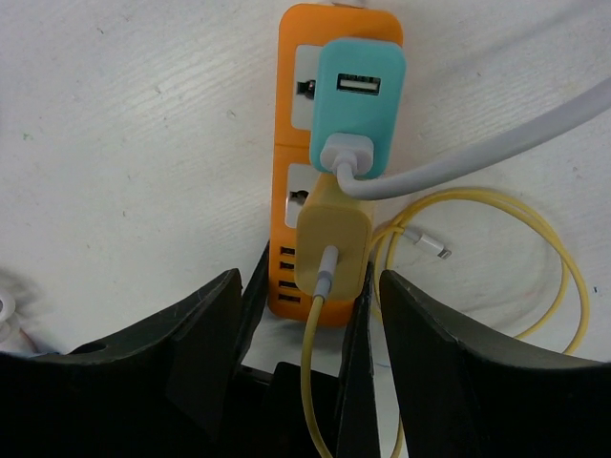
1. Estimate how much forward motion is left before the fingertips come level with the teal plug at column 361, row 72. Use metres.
0.042
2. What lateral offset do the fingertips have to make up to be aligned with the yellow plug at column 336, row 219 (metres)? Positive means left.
-0.010
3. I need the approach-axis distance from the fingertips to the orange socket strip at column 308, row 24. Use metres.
0.070
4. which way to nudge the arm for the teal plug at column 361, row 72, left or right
right
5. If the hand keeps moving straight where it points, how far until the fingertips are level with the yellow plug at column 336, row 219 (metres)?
0.010
